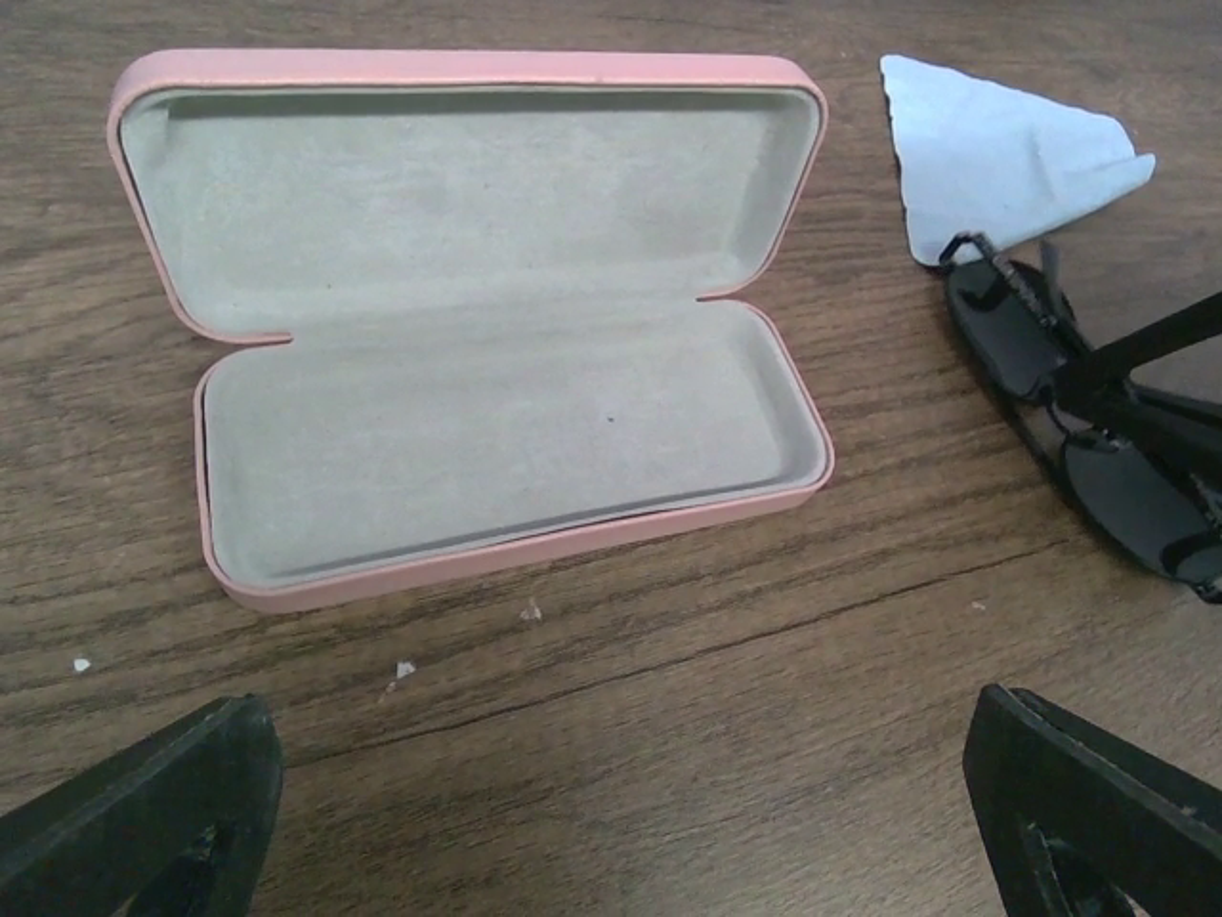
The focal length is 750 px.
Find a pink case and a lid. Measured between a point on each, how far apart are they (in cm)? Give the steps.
Pink case: pixel (472, 258), depth ≈ 20.8 cm
Lid: pixel (316, 190), depth ≈ 17.5 cm
Difference in the image plane ≈ 3.2 cm
Depth difference = 20.8 − 17.5 = 3.3 cm
Distance = √(difference in the image plane² + depth difference²) = √(3.2² + 3.3²) = 4.6 cm
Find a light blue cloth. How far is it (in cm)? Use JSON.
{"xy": [1007, 163], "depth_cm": 33.3}
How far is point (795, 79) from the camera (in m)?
0.183
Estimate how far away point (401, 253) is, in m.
0.199
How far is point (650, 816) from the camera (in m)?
0.175
